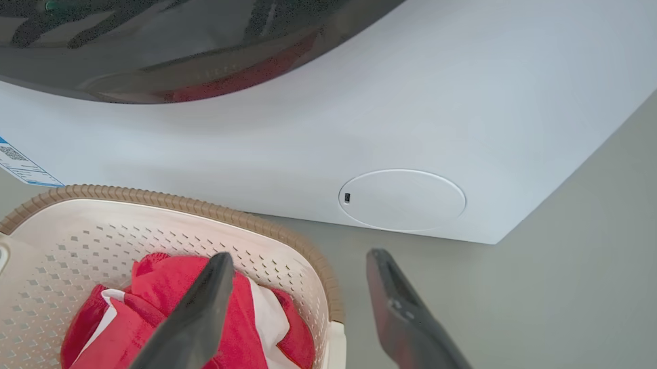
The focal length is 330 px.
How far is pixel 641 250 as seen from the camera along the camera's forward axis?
392mm

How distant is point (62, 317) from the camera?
0.271m

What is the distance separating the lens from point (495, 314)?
0.364m

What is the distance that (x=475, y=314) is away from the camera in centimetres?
36.5

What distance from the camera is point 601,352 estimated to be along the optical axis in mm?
338

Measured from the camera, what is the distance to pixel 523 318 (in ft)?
1.187

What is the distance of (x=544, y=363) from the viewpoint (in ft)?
1.100

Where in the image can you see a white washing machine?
[335,128]

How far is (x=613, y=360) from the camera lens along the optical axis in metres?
0.334

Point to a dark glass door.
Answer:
(131,22)
